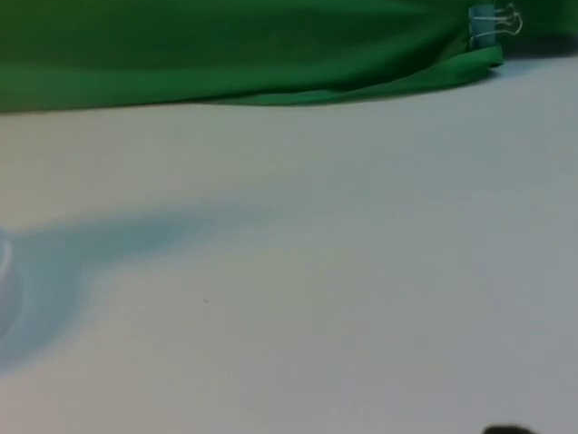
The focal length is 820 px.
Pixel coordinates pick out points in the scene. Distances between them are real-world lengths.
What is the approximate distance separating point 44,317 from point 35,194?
0.132m

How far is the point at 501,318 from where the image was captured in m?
0.393

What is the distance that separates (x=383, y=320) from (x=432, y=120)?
23.2 centimetres

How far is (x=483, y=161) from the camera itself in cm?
53.1

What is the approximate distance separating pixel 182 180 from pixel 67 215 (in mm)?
77

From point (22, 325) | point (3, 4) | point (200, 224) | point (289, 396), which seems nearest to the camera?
point (289, 396)

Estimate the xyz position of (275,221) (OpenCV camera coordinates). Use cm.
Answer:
(-0.8, 0.3, 47.6)

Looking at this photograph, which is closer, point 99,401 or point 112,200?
point 99,401

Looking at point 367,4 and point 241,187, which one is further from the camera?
point 367,4

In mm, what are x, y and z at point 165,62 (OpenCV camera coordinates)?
(-92, -115, 618)

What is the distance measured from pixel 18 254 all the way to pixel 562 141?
1.146 ft

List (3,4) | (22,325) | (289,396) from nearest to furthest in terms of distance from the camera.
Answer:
(289,396)
(22,325)
(3,4)

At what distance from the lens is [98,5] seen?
0.591 meters

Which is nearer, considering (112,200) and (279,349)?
(279,349)

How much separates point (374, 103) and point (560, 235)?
207 mm

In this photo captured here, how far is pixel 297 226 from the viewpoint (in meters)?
0.471

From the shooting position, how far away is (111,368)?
373 mm

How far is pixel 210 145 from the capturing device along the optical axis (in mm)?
566

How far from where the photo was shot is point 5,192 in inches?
20.35

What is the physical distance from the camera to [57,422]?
0.344 meters

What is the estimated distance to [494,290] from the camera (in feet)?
1.351

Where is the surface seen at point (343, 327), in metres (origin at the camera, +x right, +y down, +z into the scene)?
(0.026, 0.053, 0.391)
